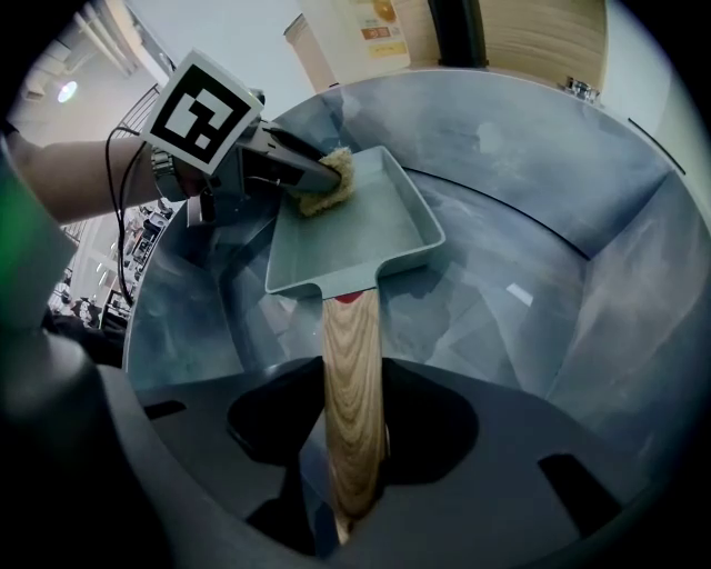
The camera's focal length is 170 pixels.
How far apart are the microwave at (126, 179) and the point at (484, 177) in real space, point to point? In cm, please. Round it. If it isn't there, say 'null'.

null

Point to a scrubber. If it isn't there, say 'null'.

(343, 176)

